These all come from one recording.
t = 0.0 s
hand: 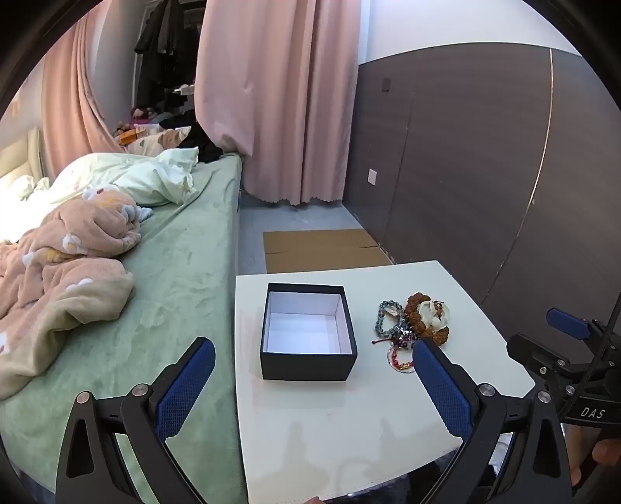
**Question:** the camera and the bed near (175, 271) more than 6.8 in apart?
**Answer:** Yes

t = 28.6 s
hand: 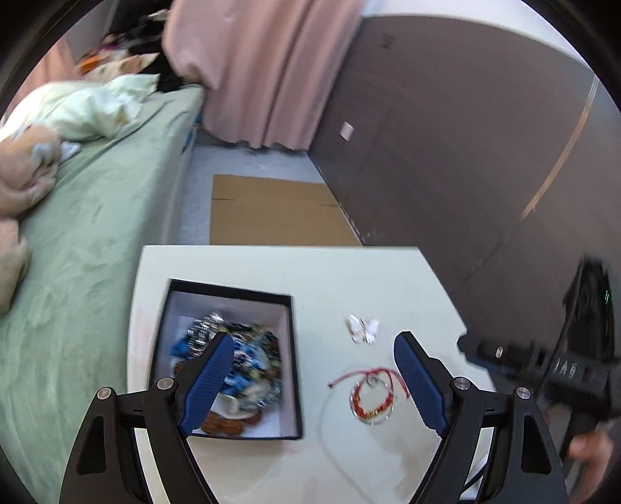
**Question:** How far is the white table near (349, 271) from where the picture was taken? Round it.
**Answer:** 13 in

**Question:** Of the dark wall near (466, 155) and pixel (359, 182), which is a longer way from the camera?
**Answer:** Pixel (359, 182)

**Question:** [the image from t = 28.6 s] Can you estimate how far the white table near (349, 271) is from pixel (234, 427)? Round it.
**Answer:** 9 in

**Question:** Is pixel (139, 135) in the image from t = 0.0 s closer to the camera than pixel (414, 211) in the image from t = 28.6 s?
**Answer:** No

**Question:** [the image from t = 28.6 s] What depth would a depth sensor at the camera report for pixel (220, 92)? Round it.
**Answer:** 40 in

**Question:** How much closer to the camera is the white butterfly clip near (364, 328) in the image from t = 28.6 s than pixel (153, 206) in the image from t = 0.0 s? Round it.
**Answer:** 14 in

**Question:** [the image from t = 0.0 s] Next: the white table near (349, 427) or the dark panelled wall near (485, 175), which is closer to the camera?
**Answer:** The white table

